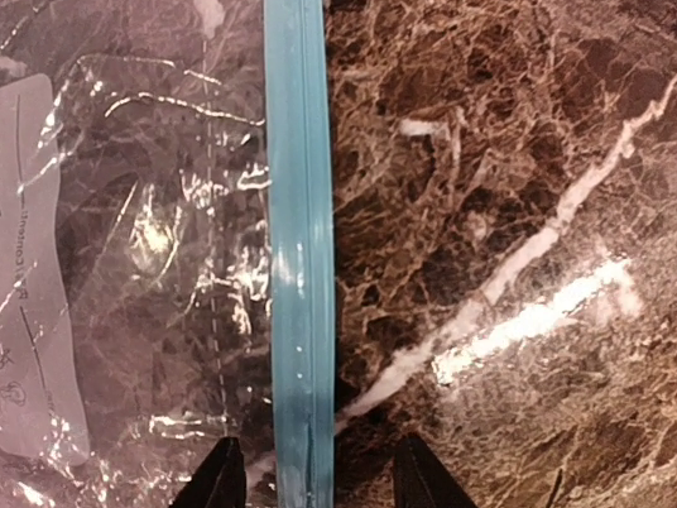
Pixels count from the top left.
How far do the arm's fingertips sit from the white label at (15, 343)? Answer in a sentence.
The separation between the fingertips and the white label at (15, 343) measures 8.9 cm.

